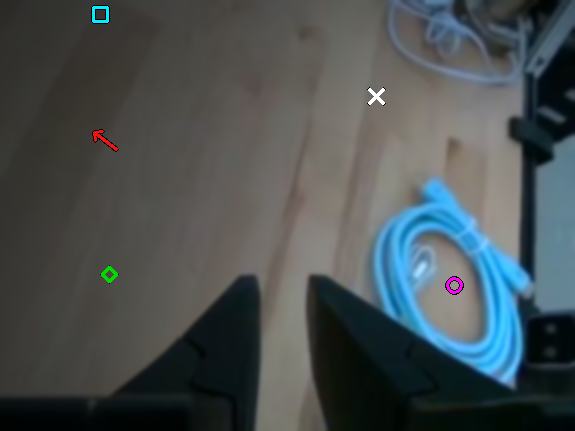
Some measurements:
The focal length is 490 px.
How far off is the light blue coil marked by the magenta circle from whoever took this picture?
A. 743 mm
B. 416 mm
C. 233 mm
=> B. 416 mm
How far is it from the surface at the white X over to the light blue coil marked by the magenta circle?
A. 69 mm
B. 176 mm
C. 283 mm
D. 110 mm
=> B. 176 mm
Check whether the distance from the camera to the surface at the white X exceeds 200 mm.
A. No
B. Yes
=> B. Yes
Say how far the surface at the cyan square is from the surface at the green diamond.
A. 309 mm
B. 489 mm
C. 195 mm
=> C. 195 mm
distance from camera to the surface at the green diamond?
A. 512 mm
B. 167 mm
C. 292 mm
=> C. 292 mm
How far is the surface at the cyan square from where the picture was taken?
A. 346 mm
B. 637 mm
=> A. 346 mm
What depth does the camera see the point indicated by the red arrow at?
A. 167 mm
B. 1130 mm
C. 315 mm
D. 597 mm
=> C. 315 mm
